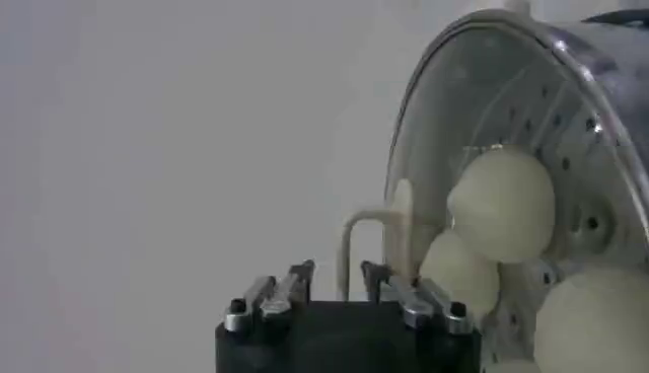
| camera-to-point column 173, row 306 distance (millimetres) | 521 |
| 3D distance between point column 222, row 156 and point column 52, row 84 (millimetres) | 276 |
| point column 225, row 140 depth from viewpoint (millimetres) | 509 |
